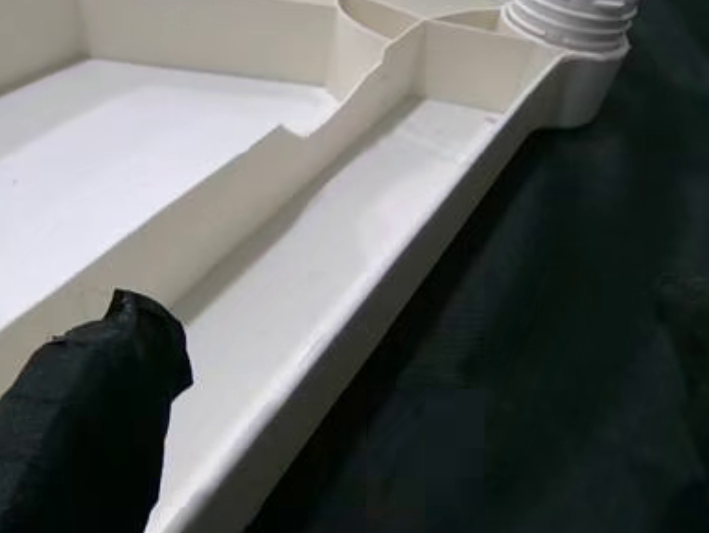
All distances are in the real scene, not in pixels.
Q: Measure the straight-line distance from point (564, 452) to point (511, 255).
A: Straight line: 0.069 m.
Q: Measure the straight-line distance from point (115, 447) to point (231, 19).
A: Straight line: 0.237 m.
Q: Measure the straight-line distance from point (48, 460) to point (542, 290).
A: Straight line: 0.174 m.
